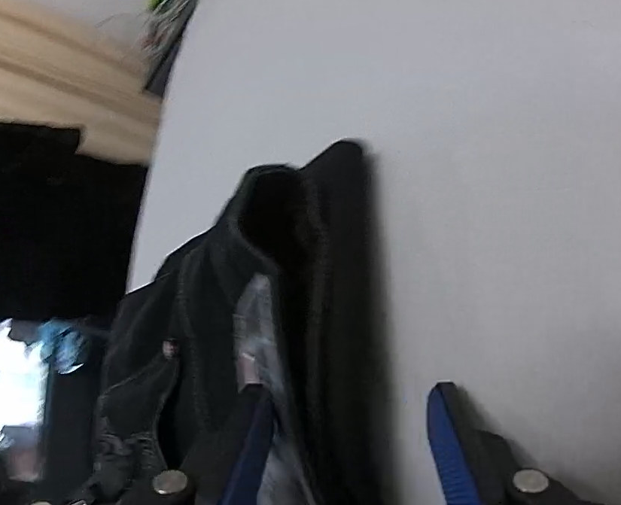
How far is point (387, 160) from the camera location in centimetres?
19.6

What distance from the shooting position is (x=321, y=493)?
0.428ft

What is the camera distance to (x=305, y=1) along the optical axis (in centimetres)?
35.7

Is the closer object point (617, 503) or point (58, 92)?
point (617, 503)

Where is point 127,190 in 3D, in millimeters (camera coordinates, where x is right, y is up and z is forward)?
(-513, 174, 1236)

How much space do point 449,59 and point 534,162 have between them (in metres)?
0.075

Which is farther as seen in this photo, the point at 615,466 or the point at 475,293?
the point at 475,293

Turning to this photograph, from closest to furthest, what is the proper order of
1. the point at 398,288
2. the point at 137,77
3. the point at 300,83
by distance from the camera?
the point at 398,288
the point at 300,83
the point at 137,77

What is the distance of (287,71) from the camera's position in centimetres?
32.5

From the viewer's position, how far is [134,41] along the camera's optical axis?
1762 millimetres

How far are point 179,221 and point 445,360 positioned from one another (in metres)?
0.323

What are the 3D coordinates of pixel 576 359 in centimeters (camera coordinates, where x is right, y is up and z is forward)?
(6.7, -2.7, 10.3)

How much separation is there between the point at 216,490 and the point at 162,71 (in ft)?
5.546

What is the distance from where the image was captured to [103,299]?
3.922 ft

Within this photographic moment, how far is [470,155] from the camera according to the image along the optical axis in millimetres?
157

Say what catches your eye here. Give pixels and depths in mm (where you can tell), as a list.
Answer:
- black garment [0, 220]: 1034 mm
- pants [316, 323]

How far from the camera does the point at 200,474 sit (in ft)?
0.284

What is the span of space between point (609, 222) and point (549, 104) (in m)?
0.049
